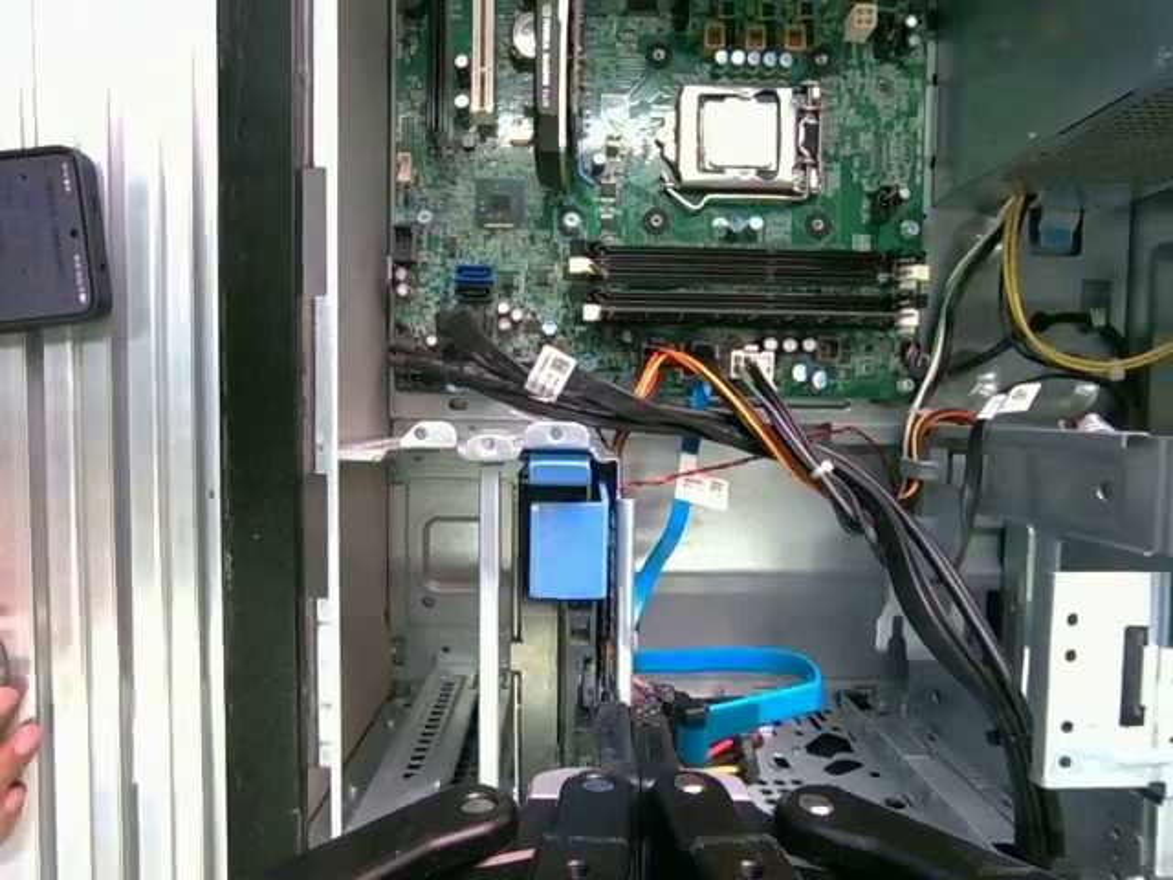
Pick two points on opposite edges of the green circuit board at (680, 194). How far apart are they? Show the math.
Physical span ≈ 24.1 cm
Edge pixels: (395, 187), (921, 201)
Span in the image = √((921 − 395)² + (201 − 187)²) = 526 px
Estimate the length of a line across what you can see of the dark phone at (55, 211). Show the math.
Physical span ≈ 8.0 cm
Edge pixels: (55, 147), (55, 325)
Span in the image = 325 − 147 = 178 px
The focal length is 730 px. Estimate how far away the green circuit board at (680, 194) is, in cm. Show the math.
Depth = focal length × physical span / span in the image = 730 × 24.1 / 526 = 33.4 cm
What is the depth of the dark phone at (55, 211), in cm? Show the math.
Depth = focal length × physical span / span in the image = 730 × 8.0 / 178 = 32.8 cm
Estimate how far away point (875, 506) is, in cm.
27.6
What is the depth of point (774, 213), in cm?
33.3
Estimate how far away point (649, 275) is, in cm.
32.2
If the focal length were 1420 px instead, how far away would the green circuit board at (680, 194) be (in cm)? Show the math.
Depth = focal length × physical span / span in the image = 1420 × 24.1 / 526 = 65.1 cm
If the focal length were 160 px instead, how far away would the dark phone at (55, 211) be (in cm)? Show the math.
Depth = focal length × physical span / span in the image = 160 × 8.0 / 178 = 7.2 cm
